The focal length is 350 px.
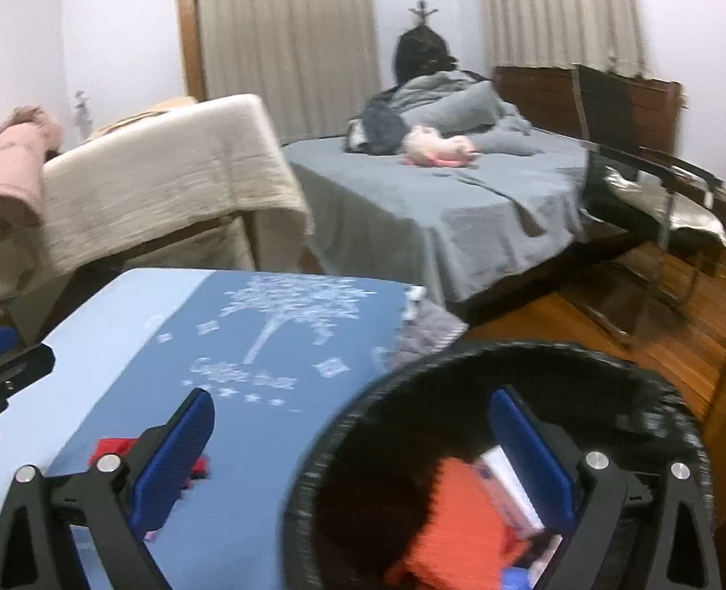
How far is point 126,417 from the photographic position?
28.9 cm

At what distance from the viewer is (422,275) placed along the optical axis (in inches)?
33.43

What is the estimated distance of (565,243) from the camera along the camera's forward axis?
1.122 meters

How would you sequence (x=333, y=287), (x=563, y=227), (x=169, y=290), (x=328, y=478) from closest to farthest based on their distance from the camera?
(x=328, y=478), (x=333, y=287), (x=169, y=290), (x=563, y=227)

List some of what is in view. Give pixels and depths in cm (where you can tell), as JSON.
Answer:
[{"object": "black trash bin", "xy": [509, 498], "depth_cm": 26.8}, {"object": "bed", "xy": [442, 212], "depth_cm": 86.6}, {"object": "black chair", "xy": [649, 178]}]

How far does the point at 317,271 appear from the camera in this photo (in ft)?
5.417

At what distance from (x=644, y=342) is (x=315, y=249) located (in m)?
1.541

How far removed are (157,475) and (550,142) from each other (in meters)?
2.268

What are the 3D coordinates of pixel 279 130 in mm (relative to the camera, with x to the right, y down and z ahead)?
(-648, -1287, 2435)

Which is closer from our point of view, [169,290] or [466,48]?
[169,290]

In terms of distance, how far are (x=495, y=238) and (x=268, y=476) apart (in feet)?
2.980

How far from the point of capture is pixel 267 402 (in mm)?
307

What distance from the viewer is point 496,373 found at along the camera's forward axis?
0.320 m

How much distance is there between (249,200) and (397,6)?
2898mm

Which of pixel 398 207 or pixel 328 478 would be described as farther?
pixel 398 207

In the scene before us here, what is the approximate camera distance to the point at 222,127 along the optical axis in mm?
650

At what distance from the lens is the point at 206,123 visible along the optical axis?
630 mm

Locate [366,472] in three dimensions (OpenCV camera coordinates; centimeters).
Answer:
(0.4, 14.6, 25.7)
